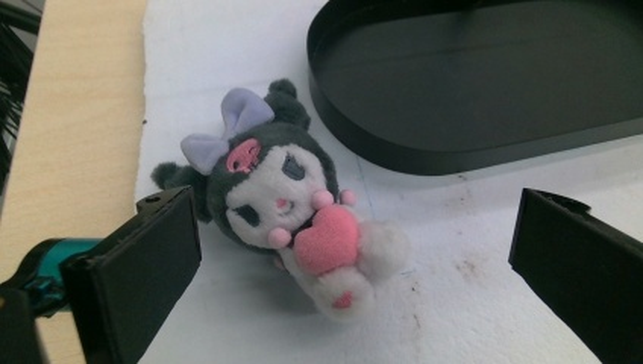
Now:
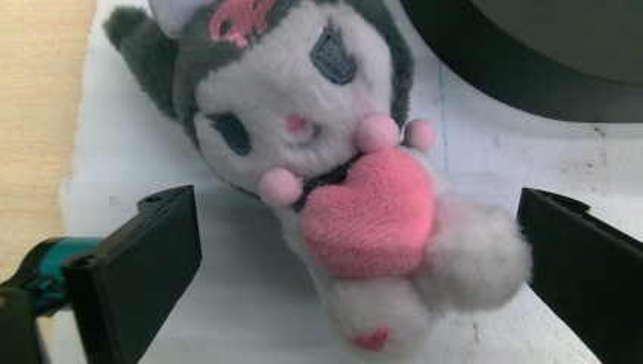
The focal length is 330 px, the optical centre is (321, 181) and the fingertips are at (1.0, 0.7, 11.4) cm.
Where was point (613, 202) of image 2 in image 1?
[481, 218]
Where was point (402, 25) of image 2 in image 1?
[331, 144]
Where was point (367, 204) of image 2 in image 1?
[323, 230]
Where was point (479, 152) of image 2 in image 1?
[393, 205]
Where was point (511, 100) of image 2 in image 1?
[405, 170]
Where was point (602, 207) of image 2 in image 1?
[475, 223]
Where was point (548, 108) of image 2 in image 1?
[427, 169]
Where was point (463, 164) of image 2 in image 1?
[384, 214]
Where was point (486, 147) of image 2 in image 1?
[396, 201]
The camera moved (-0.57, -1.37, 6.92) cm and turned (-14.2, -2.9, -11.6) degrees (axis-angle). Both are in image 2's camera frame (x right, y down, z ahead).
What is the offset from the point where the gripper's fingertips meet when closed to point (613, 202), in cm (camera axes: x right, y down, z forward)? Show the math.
In image 1: (481, 218)
Lens distortion: small
Without the rotation = (481, 218) rotated by (14.2, 2.9, 11.6) degrees = (498, 170)
Parallax in x = 498 − 613 = -115 px
Pixels from centre = 498 − 321 = 177 px
Depth = (focal length × move right − pixels from centre × move ahead) / parallax = (330 × (-0.57) − 177 × 6.92) / (-115) = (-188.1 − 1224.84) / (-115) = -1412.94 / (-115) = 12.3 cm
Right of the camera = (x − centre x) × depth / focal length = (613 − 321) × 12.3 / 330 = 10.9 cm
Down from the camera = (y − centre y) × depth / focal length = (202 − 181) × 12.3 / 330 = 0.8 cm
From the fingertips = (right, down, depth) − fingertips = (10.9, 0.8, 12.3) − (1.0, 0.7, 11.4) = (9.9, 0.1, 0.9) cm
Is that point where the fingertips would close? no
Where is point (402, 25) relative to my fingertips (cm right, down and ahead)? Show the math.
In image 1: (331, 144)
Lens distortion: small
Without the rotation = (331, 144) rotated by (14.2, 2.9, 11.6) degrees = (365, 62)
Parallax in x = 365 − 402 = -37 px
Pixels from centre = 365 − 321 = 44 px
Depth = (focal length × move right − pixels from centre × move ahead) / parallax = (330 × (-0.57) − 44 × 6.92) / (-37) = (-188.1 − 304.48) / (-37) = -492.58 / (-37) = 13.3 cm
Right of the camera = (x − centre x) × depth / focal length = (402 − 321) × 13.3 / 330 = 3.3 cm
Down from the camera = (y − centre y) × depth / focal length = (25 − 181) × 13.3 / 330 = -6.3 cm
From the fingertips = (right, down, depth) − fingertips = (3.3, -6.3, 13.3) − (1.0, 0.7, 11.4) = (2.3, -7.0, 1.9) cm
Is that point where the fingertips would close? no
